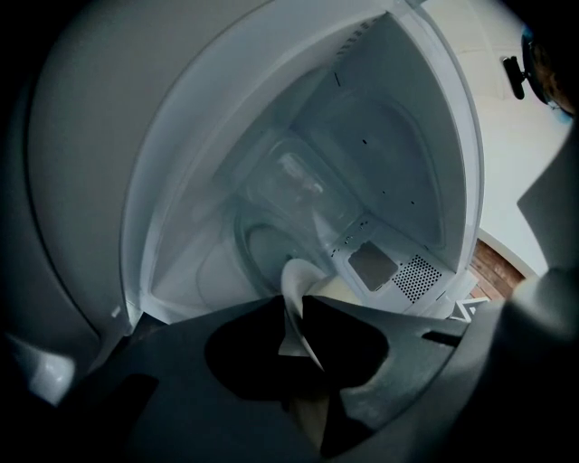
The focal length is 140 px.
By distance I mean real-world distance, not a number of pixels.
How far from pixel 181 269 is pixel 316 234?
12.86 inches

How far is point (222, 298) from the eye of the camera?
0.089m

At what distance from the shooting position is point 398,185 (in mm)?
164

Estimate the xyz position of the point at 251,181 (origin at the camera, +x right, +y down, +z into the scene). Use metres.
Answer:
(-0.081, -0.104, 0.273)

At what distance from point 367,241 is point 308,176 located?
0.205 m

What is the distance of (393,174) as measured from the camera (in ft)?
0.503

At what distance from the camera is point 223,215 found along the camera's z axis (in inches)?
6.23

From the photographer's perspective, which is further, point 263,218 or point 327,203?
point 327,203

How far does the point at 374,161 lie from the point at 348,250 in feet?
0.718

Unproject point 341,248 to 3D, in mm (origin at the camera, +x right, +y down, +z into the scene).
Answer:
(135, 47, 346)

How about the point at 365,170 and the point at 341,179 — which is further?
the point at 341,179

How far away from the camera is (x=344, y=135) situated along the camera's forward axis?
6.42 inches

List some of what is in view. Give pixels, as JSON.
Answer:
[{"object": "white plate", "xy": [295, 282]}]

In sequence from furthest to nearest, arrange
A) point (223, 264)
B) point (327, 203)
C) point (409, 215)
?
point (327, 203)
point (409, 215)
point (223, 264)

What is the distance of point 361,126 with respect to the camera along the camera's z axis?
5.04 inches

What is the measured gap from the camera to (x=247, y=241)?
0.551ft

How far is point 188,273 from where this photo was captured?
0.082m

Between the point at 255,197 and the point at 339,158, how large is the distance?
0.188 metres
